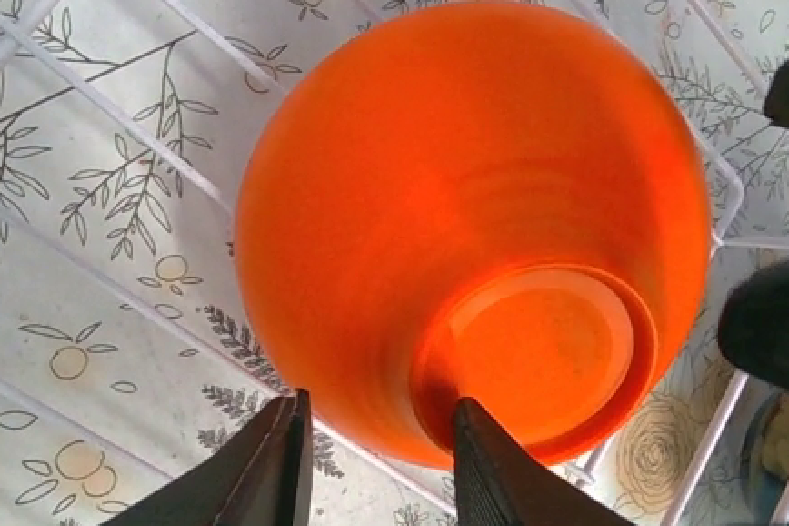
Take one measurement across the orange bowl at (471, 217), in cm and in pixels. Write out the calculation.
Physical span ≈ 9.7 cm
Opposite edges: (235, 232), (708, 232)
Span in the image = 708 − 235 = 473 px
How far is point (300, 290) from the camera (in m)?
0.153
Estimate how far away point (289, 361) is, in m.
0.161
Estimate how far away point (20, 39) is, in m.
0.181
